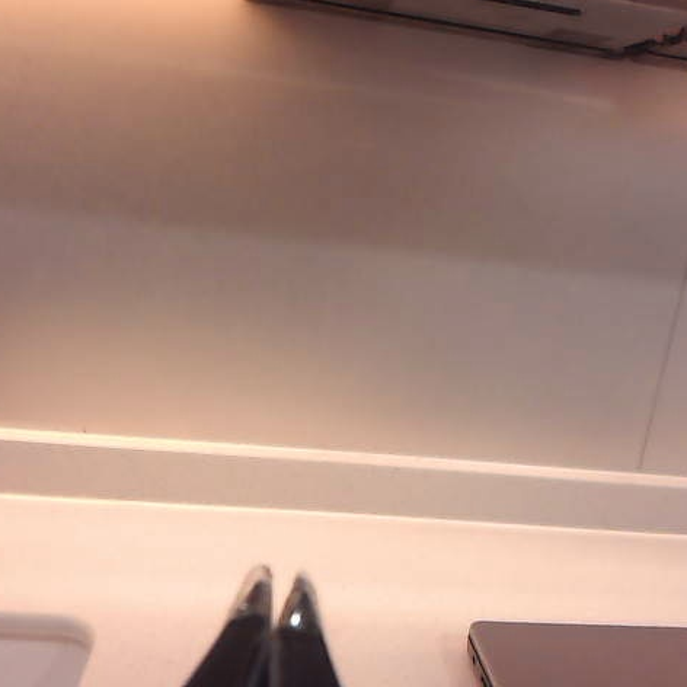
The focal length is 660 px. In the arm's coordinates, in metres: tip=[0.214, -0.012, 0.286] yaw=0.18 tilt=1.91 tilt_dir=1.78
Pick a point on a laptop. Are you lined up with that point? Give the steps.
Laptop: pixel (635, 654)
Where the gripper would land if it went straight down: below the picture
Gap right in the picture ≈ 0.208 m
Gap up in the picture ≈ 0.281 m
Picture right, in the arm's axes = (cos(yaw), sin(yaw)) = (cos(0.18), sin(0.18)) = (0.984, 0.179)
Picture up, in the arm's axes = (-sin(yaw), cos(yaw)) = (-0.179, 0.984)
Move = gap right × picture right + gap up × picture up = 0.208 × (0.984, 0.179) + 0.281 × (-0.179, 0.984) = (0.154, 0.314) m
New position = tip + move = (0.214, -0.012) + (0.154, 0.314) = (0.368, 0.302) m
Length of the move = √(0.154² + 0.314²) = 0.350 m
Lined up (within 0.02 m)? 0.350 ≥ 0.02, so no
